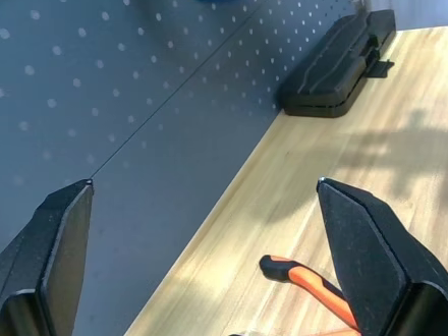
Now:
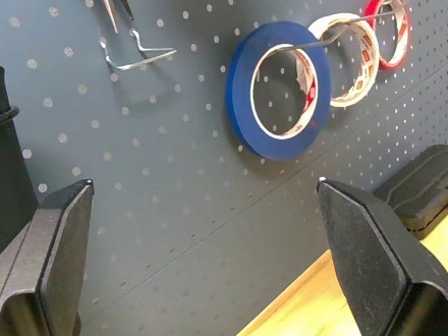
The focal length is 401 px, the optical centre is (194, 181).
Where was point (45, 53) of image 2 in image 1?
out of view
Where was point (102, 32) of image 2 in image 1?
out of view
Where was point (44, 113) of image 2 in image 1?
out of view
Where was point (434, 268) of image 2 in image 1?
on the gripper
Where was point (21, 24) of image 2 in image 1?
out of view
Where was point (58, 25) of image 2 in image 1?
out of view
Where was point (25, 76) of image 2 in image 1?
out of view
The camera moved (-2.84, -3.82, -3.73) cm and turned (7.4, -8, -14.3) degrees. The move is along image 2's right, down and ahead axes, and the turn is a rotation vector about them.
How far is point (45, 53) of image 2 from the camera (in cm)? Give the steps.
In image 1: out of view, so can't triangulate
Depth ≈ 23.2 cm
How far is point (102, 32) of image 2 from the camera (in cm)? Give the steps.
In image 1: out of view, so can't triangulate
Depth ≈ 25.1 cm
